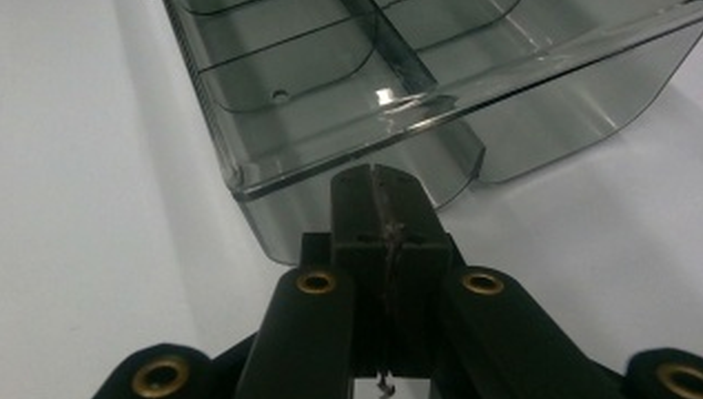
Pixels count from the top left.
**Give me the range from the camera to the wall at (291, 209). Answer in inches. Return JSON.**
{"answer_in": 3.8}

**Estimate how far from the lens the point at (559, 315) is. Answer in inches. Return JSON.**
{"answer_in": 5.0}

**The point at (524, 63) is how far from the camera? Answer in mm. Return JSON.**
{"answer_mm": 111}

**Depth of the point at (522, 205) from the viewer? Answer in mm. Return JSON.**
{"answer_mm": 143}

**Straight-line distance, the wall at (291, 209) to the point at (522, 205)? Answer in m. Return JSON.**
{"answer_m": 0.077}

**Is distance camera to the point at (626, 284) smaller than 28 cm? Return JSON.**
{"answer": true}

